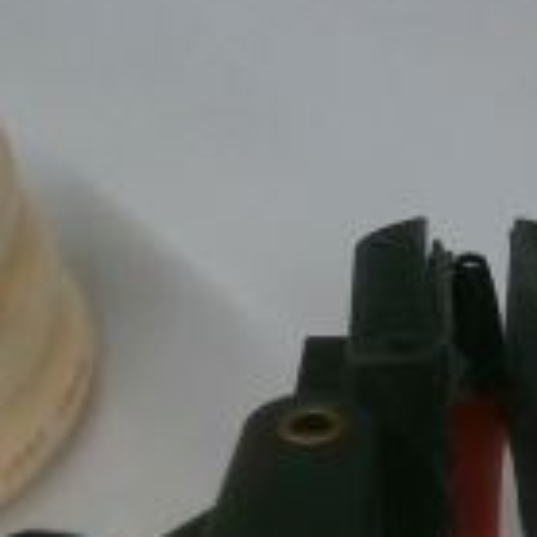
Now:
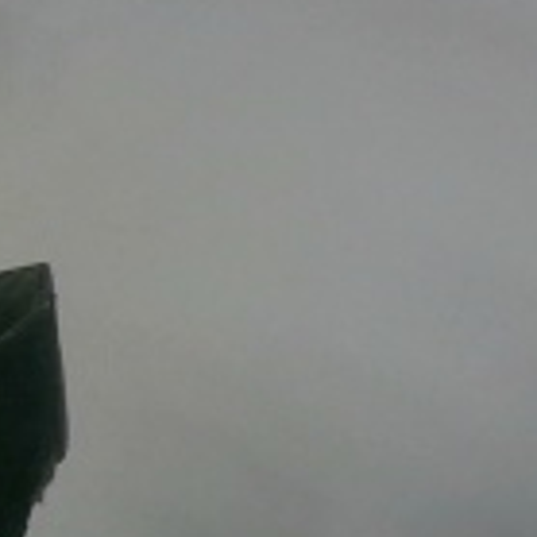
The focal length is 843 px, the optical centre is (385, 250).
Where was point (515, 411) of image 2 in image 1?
out of view
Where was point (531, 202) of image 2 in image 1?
out of view
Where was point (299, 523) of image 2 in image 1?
out of view
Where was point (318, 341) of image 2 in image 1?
out of view
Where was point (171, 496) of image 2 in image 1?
out of view
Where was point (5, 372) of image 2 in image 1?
on the gripper
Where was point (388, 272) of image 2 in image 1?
out of view
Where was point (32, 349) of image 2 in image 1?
on the gripper
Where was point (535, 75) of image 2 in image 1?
out of view
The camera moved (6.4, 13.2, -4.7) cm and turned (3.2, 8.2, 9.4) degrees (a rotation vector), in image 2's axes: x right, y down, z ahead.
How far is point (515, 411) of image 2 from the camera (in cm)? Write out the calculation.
Same point in image 1: out of view, so can't triangulate
Estimated depth ≈ 18.4 cm
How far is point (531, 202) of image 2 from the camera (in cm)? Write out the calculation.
Same point in image 1: out of view, so can't triangulate
Estimated depth ≈ 22.8 cm
